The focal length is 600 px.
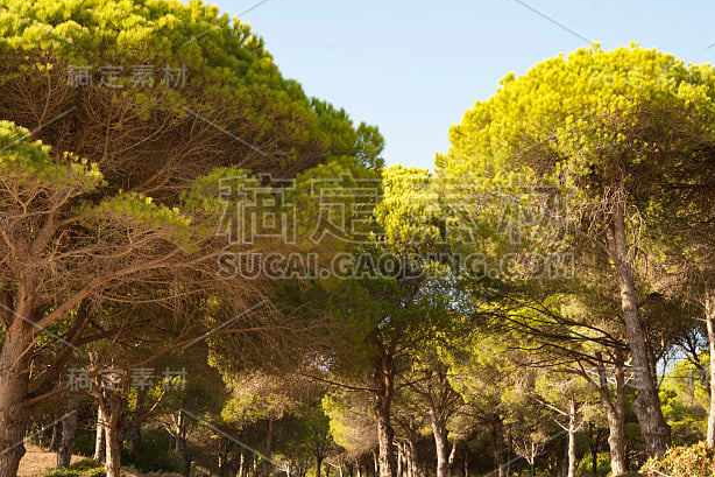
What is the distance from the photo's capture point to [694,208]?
12081mm

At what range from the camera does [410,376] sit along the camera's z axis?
66.8ft

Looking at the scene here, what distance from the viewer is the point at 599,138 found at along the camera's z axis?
35.1ft

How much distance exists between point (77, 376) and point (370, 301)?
19.5 ft

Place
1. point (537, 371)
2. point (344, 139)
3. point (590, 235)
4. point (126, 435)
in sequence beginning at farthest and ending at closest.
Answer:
point (126, 435) > point (537, 371) > point (590, 235) > point (344, 139)

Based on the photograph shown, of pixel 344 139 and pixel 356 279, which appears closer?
pixel 344 139

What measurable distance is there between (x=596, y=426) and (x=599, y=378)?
48.8ft

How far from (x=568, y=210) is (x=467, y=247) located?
2770 mm

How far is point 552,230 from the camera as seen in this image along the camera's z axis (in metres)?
11.1

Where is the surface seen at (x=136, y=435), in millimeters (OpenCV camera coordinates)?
(-9776, 8746, 27550)

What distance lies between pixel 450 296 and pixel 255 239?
6959 millimetres

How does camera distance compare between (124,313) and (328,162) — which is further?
(124,313)

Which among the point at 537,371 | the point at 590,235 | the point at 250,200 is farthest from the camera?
the point at 537,371

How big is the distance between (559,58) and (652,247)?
455 centimetres

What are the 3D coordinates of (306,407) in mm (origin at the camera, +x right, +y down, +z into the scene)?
(-2213, 7475, 26985)

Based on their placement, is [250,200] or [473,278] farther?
[473,278]

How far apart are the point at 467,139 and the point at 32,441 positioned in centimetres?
2769

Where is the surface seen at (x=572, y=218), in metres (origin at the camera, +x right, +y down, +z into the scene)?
(4.02, -0.37, 11.03)

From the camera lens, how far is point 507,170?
37.3 feet

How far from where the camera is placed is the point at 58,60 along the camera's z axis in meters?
7.59

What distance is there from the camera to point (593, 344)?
1687 cm

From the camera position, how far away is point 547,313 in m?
12.6

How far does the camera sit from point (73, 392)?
1276 centimetres
